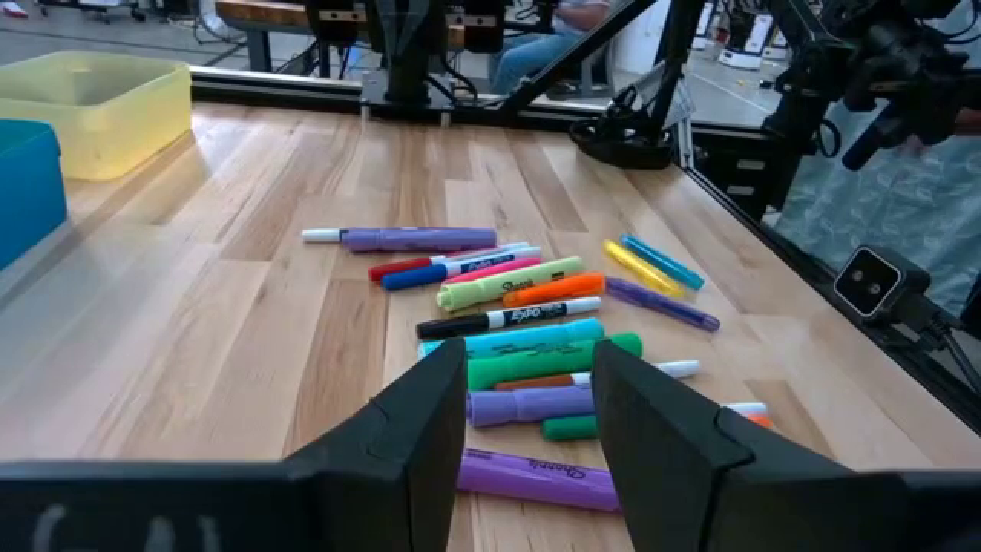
### After a horizontal flip of the image, would the yellow marker at column 655, row 278 sit on the left side of the purple marker at column 359, row 238?
yes

### Of the right or left border of the picture, which does the blue bin at column 32, row 186 sit nearer to?
left

### Reading the picture like a line of English text, which of the purple marker at column 359, row 238 or the yellow marker at column 655, row 278 would you reach last?
the yellow marker

